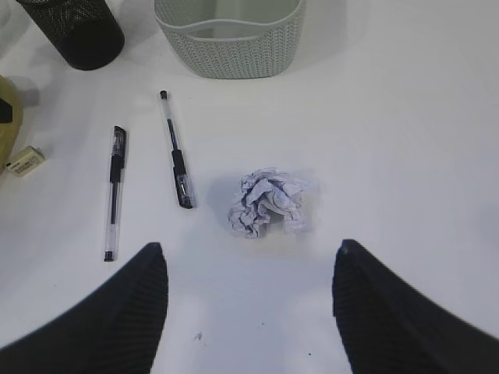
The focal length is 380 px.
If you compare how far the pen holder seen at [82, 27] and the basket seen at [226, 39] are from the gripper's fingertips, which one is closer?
The basket.
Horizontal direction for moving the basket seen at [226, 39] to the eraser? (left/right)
Left.
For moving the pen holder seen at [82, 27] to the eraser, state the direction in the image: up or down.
Down.
